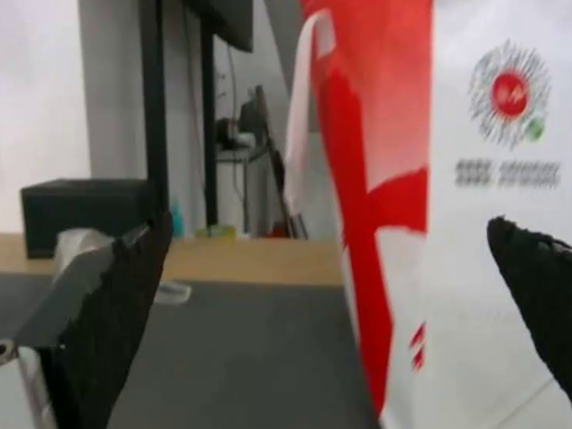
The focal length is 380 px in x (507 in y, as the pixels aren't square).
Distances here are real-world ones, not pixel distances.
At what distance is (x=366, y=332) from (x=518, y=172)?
0.13 m

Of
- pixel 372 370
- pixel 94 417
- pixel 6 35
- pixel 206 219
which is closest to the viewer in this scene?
pixel 94 417

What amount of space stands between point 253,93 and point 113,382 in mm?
2913

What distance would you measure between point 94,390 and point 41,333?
15 mm

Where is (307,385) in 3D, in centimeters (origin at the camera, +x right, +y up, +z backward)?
(2.0, -12.0, -34.7)

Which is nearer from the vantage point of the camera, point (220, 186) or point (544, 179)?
point (544, 179)

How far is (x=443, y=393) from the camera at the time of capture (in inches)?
8.70

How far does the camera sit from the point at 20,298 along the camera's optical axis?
1.726 ft

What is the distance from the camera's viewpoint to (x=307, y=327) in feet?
1.46

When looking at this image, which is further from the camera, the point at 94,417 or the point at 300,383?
the point at 300,383

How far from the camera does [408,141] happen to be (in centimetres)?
22.1

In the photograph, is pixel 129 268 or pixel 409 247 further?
pixel 409 247

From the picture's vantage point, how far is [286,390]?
1.121ft

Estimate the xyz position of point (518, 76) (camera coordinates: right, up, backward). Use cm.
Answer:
(12.8, 5.7, -20.2)

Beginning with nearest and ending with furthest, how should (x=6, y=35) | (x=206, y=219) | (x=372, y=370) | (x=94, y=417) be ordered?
(x=94, y=417), (x=372, y=370), (x=6, y=35), (x=206, y=219)

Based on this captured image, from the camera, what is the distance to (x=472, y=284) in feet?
0.69

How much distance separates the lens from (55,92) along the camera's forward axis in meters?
0.78

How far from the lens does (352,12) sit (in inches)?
9.83

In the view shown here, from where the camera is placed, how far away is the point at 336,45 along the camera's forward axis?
0.887 ft

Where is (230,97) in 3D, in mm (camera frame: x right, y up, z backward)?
(-406, 646, -2799)

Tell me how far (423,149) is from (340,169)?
0.255 ft

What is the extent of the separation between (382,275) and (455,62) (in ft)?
0.34

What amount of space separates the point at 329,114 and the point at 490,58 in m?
0.12
